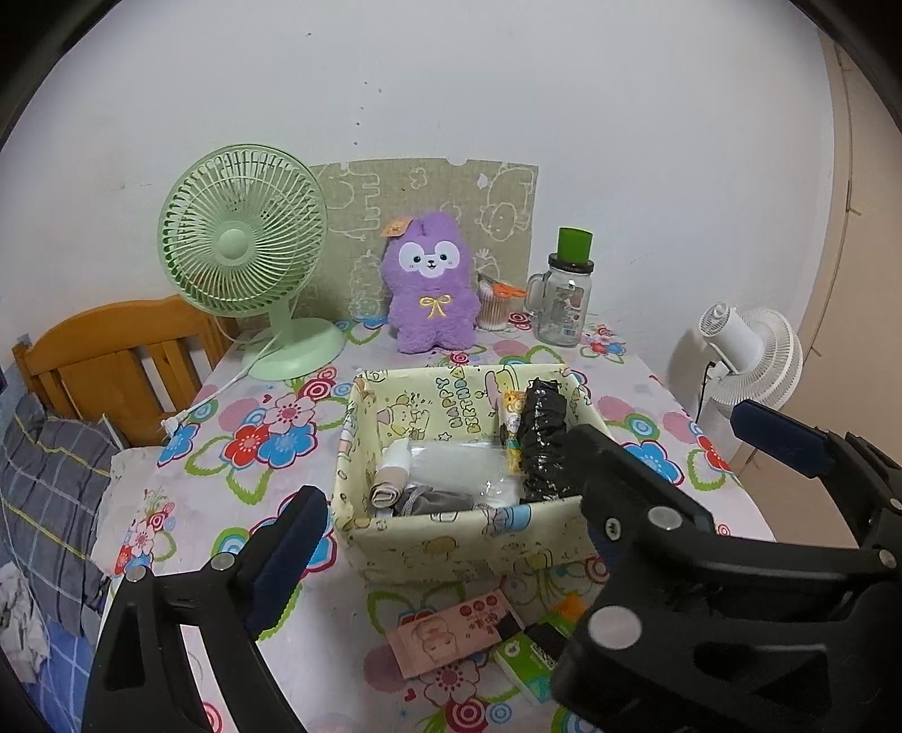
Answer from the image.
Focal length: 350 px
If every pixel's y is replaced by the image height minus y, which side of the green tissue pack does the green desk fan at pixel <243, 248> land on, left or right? left
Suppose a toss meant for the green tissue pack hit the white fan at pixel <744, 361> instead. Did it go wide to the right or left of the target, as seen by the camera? right
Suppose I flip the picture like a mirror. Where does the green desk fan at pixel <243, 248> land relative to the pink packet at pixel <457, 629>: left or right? right
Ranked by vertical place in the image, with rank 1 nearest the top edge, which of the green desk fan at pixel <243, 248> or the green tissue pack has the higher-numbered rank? the green tissue pack
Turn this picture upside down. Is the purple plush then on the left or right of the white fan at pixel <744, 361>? right
